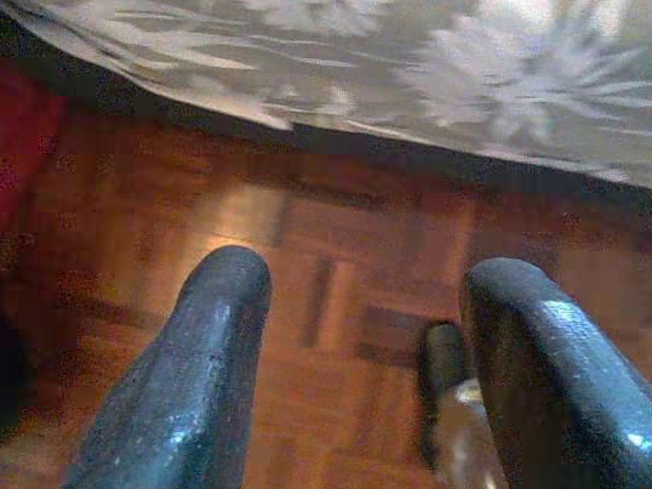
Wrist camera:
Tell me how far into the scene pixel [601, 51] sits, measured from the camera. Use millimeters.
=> 330 mm.
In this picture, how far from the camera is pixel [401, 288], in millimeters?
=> 690 mm.
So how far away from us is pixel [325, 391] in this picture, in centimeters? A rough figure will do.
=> 68 cm.
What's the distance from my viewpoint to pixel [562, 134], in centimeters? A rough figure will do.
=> 44 cm.
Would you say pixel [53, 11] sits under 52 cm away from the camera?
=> Yes.
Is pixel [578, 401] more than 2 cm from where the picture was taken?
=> Yes.
